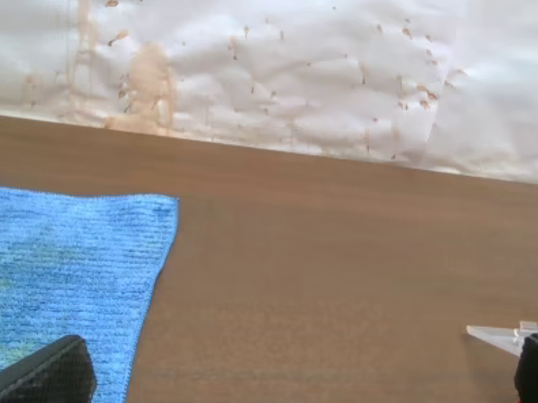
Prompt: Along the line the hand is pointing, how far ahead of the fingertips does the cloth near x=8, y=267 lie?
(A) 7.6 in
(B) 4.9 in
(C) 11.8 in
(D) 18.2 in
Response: (A)

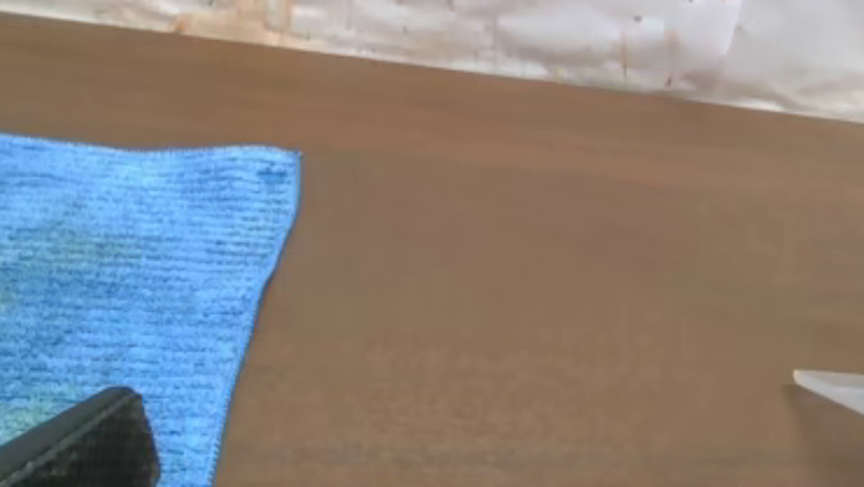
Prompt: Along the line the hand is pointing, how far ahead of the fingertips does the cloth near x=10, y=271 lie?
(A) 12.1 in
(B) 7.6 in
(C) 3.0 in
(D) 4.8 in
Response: (B)

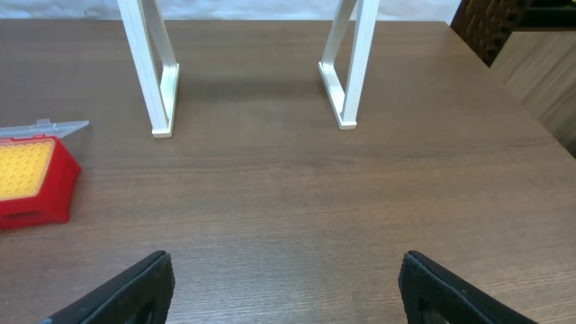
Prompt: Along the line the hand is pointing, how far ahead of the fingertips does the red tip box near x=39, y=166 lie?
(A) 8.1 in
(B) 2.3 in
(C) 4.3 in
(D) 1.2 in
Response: (A)

